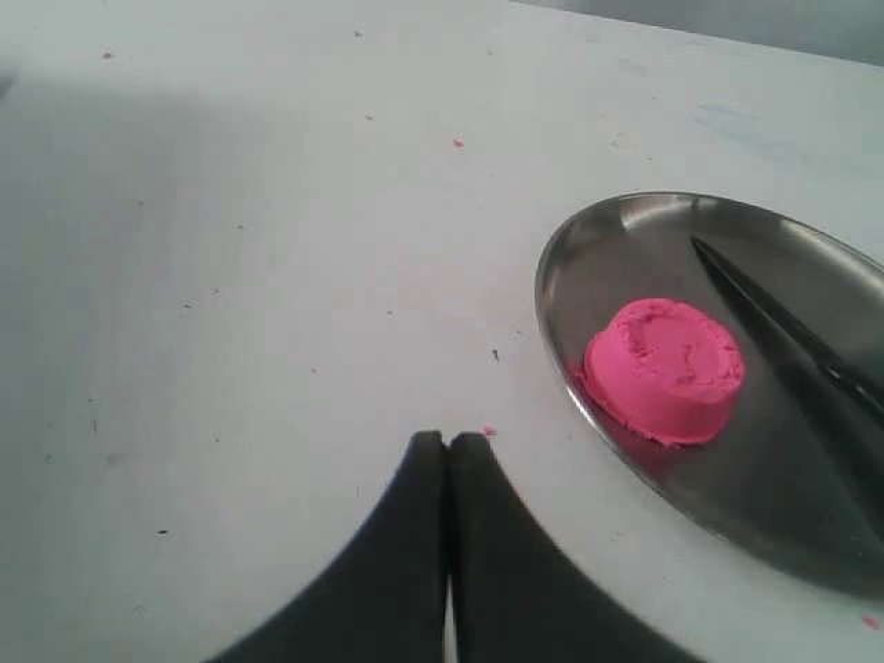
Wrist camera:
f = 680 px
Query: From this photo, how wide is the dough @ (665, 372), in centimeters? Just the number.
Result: 6.9
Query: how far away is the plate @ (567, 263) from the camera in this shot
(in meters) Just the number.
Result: 0.384
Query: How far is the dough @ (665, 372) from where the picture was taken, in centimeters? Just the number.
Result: 30.1
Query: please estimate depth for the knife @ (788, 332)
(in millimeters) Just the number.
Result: 385
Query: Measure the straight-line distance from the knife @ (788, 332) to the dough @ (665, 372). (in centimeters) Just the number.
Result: 12.8
